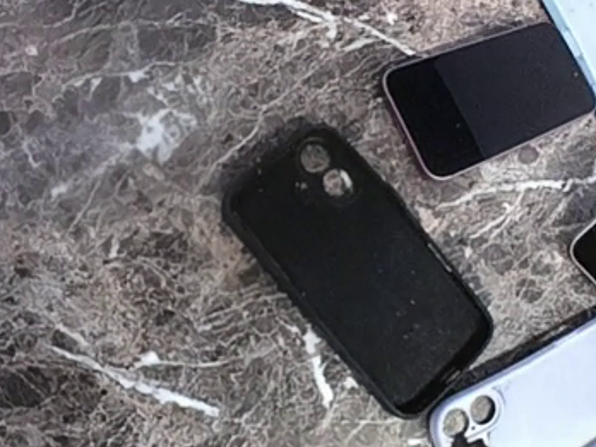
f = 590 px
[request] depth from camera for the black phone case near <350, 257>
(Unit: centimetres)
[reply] 29.3cm
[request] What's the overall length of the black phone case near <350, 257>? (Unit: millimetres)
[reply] 154mm
